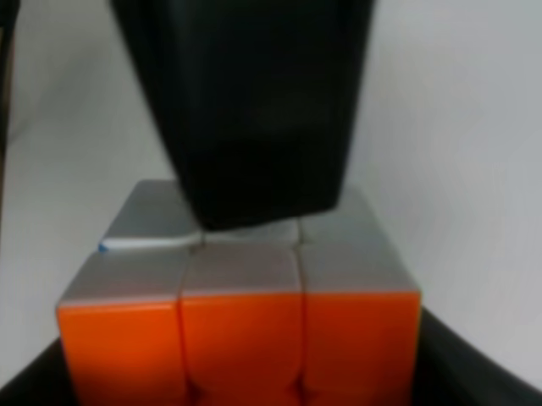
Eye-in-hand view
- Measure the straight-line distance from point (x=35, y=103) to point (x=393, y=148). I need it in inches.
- ~10.5 in.
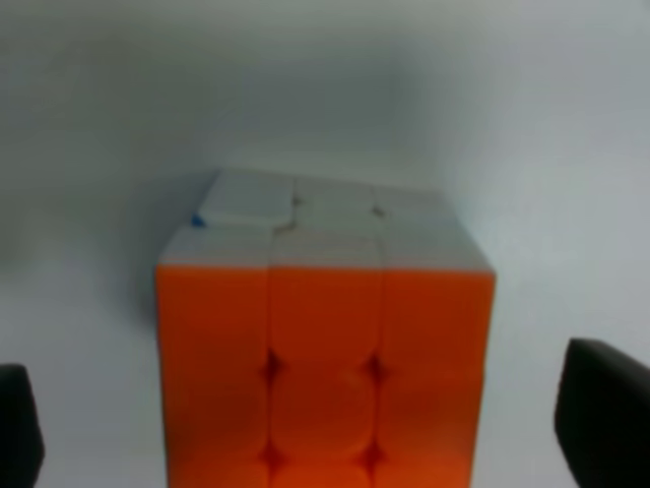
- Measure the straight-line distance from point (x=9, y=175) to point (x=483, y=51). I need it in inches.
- ~4.6 in.
